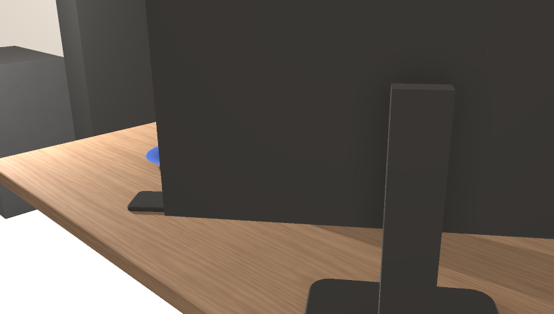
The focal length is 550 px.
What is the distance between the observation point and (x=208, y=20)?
0.52m

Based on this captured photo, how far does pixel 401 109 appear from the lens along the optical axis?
49.4cm

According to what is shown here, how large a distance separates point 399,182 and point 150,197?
0.55 meters

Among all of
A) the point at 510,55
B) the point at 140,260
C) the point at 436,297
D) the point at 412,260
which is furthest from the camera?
the point at 140,260

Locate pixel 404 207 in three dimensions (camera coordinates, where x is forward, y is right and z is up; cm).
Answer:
(52.4, 12.3, -4.9)

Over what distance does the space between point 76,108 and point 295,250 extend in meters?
1.69

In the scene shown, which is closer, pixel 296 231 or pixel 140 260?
pixel 140 260

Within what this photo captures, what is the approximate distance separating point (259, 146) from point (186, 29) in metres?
0.14

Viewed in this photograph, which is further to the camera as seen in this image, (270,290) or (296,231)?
(296,231)

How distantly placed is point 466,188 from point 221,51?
0.902ft

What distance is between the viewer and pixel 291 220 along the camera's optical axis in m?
0.58

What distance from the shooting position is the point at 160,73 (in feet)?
1.80

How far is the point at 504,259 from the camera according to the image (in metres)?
0.75

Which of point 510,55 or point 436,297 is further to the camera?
point 436,297

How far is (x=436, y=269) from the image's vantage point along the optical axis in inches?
21.27

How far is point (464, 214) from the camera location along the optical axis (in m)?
0.55

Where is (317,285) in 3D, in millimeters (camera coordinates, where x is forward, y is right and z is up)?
(678, 50, -160)

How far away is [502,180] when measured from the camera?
527mm

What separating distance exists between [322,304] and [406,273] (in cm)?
13.3

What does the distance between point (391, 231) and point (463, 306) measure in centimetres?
17.4

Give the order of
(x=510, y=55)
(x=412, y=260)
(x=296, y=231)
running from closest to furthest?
(x=510, y=55)
(x=412, y=260)
(x=296, y=231)

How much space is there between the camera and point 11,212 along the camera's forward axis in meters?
2.33

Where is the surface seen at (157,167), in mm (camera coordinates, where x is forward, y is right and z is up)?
(1113, -243, -22)
